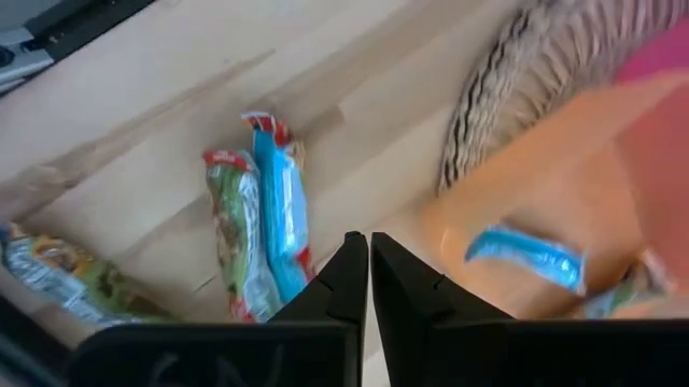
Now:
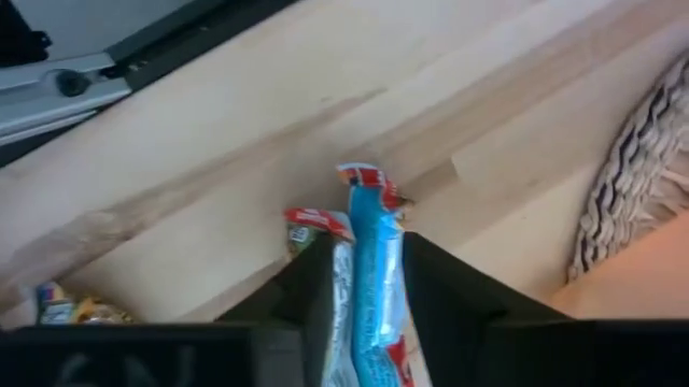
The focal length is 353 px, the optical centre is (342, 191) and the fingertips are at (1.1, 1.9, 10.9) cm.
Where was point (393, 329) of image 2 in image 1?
[296, 237]
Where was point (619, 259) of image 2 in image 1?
[473, 176]
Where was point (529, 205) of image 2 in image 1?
[402, 140]
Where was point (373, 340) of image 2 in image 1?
[281, 248]
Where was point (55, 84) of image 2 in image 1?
out of view
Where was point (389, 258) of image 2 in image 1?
[286, 183]
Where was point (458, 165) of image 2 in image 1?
[344, 110]
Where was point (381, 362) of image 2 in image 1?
[289, 264]
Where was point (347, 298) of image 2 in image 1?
[256, 217]
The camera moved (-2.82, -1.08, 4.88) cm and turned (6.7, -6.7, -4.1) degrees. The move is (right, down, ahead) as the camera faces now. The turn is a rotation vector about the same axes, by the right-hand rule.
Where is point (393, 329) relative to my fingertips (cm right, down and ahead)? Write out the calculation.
Same point in image 1: (296, 237)
Lens distortion: small
Corrected for the turn = (296, 237) rotated by (-6.7, 6.7, 4.1) degrees = (332, 277)
Disparity in x = 332 - 393 = -61 px
Pixels from centre = 332 - 342 = -10 px
Depth = (focal length * move right - pixels from centre * move ahead) / disparity = (353 * (-2.82) - (-10) * 4.88) / (-61) = (-995.46 - (-48.8)) / (-61) = -946.66 / (-61) = 15.5 cm
Right of the camera = (x - centre x) * depth / focal length = (393 - 342) * 15.5 / 353 = 2.2 cm
Down from the camera = (y - centre y) * depth / focal length = (329 - 191) * 15.5 / 353 = 6.1 cm
Offset = (right, down, depth) - fingertips = (2.2, 6.1, 15.5) - (1.1, 1.9, 10.9) = (1.1, 4.2, 4.6) cm
Between the fingers? no
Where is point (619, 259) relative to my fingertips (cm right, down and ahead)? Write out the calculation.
Same point in image 1: (473, 176)
Lens distortion: small
Corrected for the turn = (473, 176) rotated by (-6.7, 6.7, 4.1) degrees = (522, 229)
Disparity in x = 522 - 619 = -97 px
Pixels from centre = 522 - 342 = 180 px
Depth = (focal length * move right - pixels from centre * move ahead) / disparity = (353 * (-2.82) - 180 * 4.88) / (-97) = (-995.46 - 878.4) / (-97) = -1873.86 / (-97) = 19.3 cm
Right of the camera ~ 15.4 cm
Down from the camera ~ 3.8 cm
Offset = (right, down, depth) - fingertips = (15.4, 3.8, 19.3) - (1.1, 1.9, 10.9) = (14.3, 1.9, 8.4) cm
Between the fingers? no
